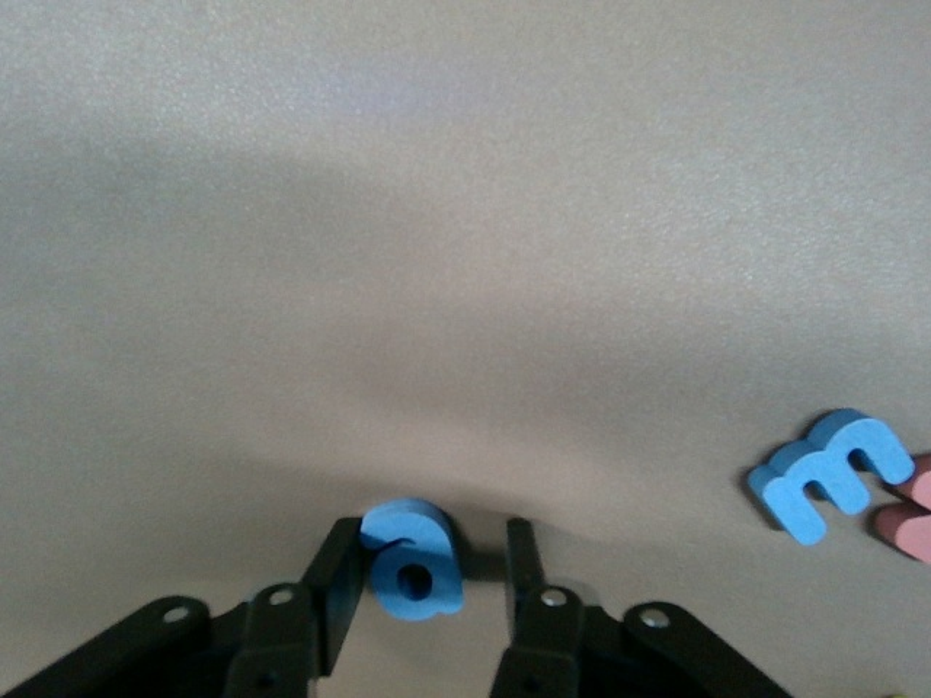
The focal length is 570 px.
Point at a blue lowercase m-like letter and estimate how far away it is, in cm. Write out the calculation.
Position in the image: (816, 461)
Endpoints: (772, 513), (890, 430)
Apparent size = √((890 − 772)² + (513 − 430)²) = 144 px
Actual size ≈ 3.7 cm
Distance from the camera = focal length × actual size / apparent size = 570 × 3.7 / 144 = 14.6 cm
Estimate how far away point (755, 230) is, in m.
0.140
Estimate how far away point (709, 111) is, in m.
0.133
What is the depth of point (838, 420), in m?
0.148
